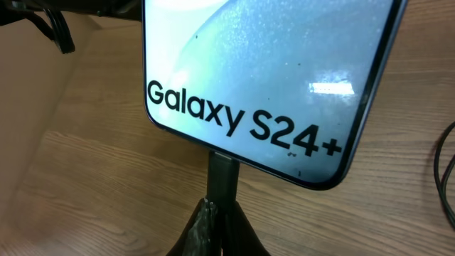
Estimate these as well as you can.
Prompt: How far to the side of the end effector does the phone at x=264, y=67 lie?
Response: Right by 1.1 centimetres.

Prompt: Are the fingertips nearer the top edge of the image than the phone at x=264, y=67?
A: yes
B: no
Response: B

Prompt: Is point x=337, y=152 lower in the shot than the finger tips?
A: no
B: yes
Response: A

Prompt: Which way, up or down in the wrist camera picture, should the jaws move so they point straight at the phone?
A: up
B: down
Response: A

